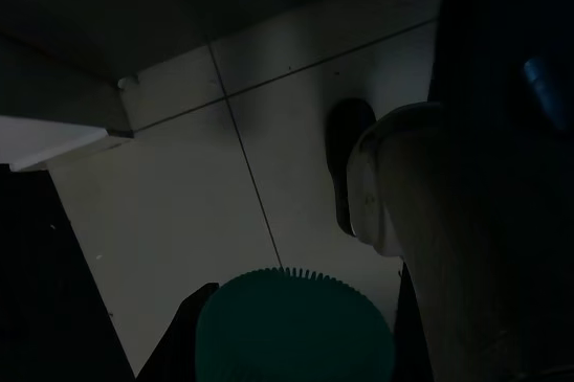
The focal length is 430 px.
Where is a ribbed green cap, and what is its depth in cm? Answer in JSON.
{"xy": [295, 352], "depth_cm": 6.7}
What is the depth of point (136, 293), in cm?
69.9
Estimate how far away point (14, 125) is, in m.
0.373
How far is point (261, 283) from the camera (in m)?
0.076
